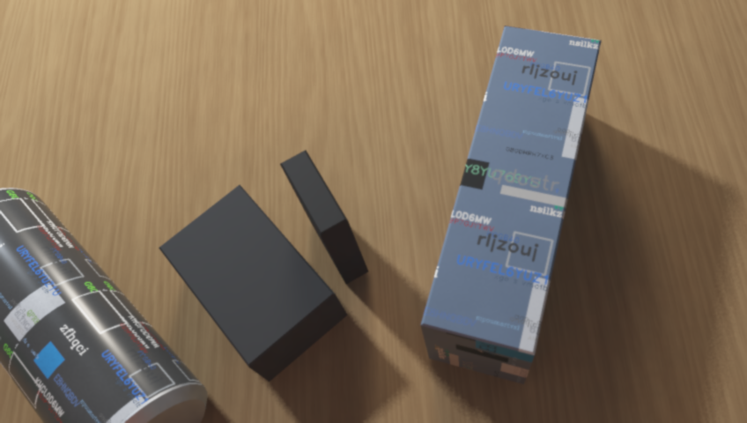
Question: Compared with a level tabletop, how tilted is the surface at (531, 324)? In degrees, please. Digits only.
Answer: 0

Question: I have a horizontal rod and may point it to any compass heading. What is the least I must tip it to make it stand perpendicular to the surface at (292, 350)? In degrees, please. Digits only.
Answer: 0

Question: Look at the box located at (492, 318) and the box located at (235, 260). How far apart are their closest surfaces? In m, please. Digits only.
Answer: 0.039

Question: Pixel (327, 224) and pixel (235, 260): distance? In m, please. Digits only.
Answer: 0.052

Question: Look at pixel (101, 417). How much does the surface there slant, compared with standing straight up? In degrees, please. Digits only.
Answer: 84

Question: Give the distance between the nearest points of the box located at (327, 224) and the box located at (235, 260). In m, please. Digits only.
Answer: 0.008

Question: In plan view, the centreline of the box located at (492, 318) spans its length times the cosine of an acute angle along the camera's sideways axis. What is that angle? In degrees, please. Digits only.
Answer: 73

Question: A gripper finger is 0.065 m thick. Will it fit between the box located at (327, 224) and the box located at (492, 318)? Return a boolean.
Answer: false

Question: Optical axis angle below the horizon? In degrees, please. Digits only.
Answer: 64

